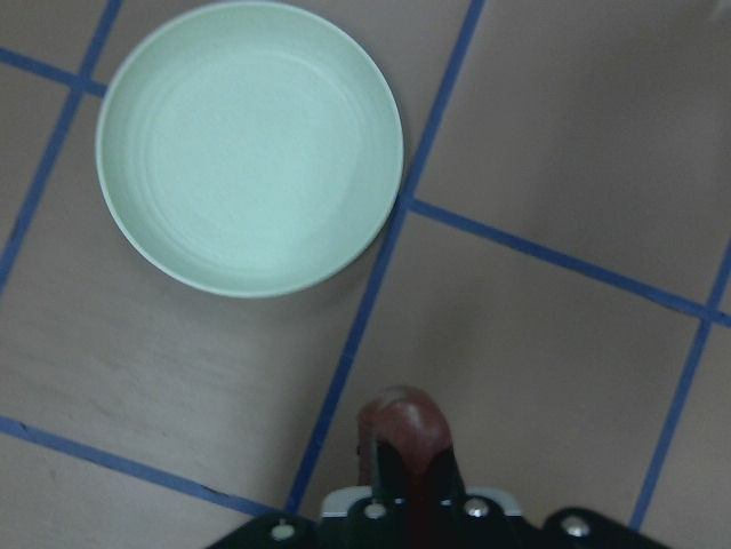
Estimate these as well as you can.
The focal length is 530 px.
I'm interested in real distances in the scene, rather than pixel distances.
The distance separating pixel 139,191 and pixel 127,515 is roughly 22.1 cm.
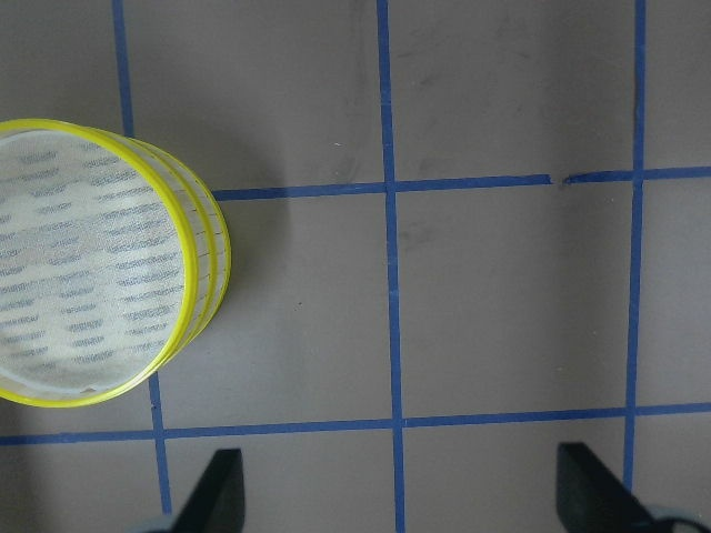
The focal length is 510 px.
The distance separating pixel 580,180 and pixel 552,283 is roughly 10.2 cm.
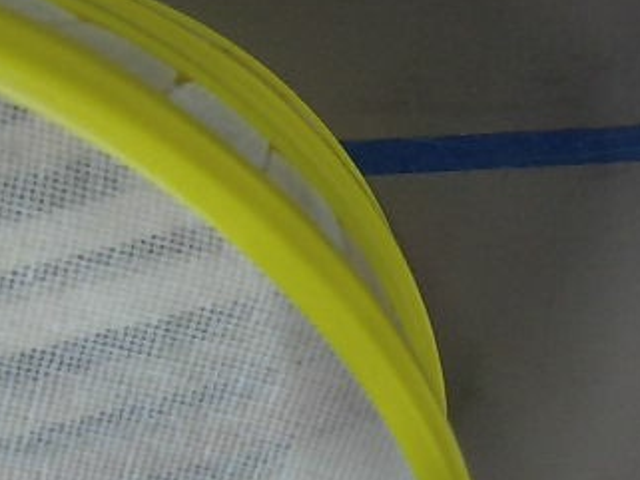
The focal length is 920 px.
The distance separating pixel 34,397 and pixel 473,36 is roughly 14.3 cm.
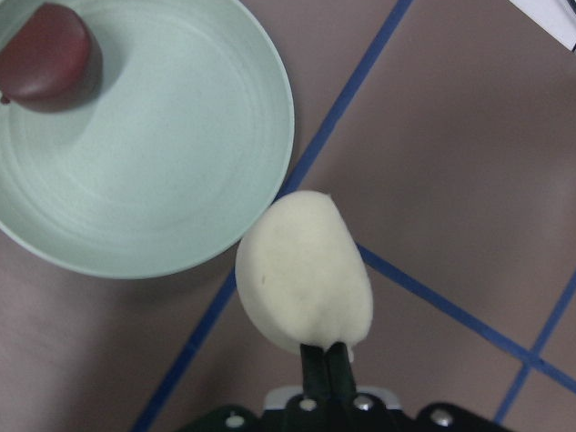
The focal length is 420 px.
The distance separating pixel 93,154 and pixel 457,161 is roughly 26.2 cm.
